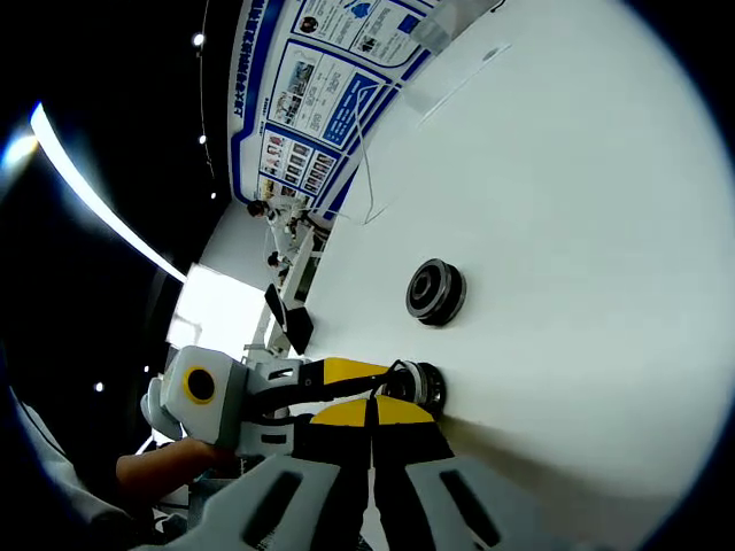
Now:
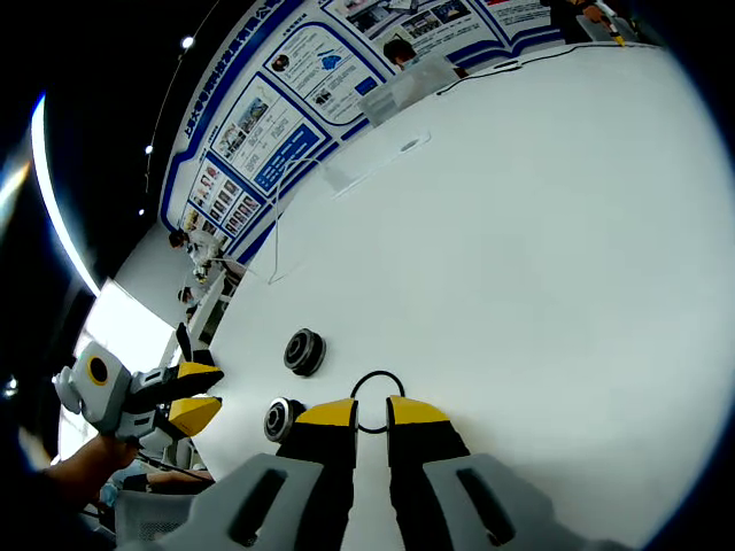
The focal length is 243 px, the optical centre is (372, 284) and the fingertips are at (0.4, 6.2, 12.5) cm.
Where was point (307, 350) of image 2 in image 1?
[443, 289]
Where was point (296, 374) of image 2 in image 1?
[426, 324]
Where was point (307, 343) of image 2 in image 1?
[442, 279]
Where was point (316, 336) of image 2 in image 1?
[452, 269]
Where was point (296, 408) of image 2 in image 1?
[429, 372]
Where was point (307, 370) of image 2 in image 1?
[443, 317]
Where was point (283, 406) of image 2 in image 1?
[410, 372]
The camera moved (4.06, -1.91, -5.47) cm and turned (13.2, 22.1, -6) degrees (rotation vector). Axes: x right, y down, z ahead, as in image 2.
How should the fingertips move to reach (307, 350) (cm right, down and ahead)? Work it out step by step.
Same point in image 1: (443, 289)
Lens distortion: too large to triangulate
Estimated depth ≈ 19.8 cm
Right of the camera ≈ -5.6 cm
Down from the camera ≈ 5.7 cm
From the fingertips = (right, down, depth) - fingertips = (-5.6, 5.7, 19.8) - (0.4, 6.2, 12.5) = (-6.0, -0.5, 7.3) cm
Between the fingers? no
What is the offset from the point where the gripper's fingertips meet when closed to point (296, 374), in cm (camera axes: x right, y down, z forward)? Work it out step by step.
Same point in image 1: (426, 324)
Lens distortion: too large to triangulate
Estimated depth ≈ 20.7 cm
Right of the camera ≈ -7.0 cm
Down from the camera ≈ 8.4 cm
From the fingertips = (right, down, depth) - fingertips = (-7.0, 8.4, 20.7) - (0.4, 6.2, 12.5) = (-7.4, 2.2, 8.2) cm
Between the fingers? no
